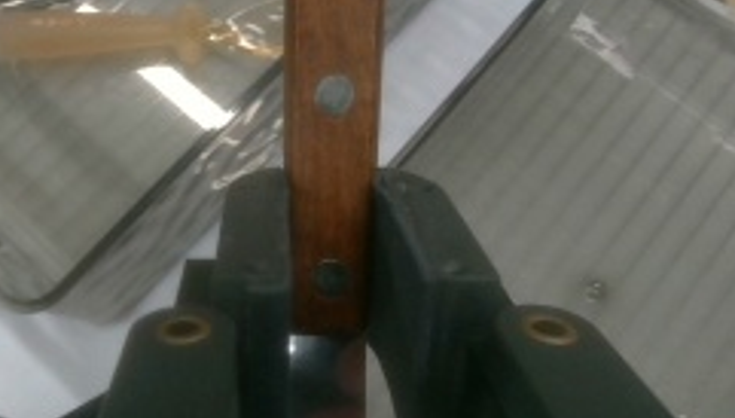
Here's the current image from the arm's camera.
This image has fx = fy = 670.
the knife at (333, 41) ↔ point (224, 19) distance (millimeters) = 192
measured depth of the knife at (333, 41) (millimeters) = 81
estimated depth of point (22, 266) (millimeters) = 227
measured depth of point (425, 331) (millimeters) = 73
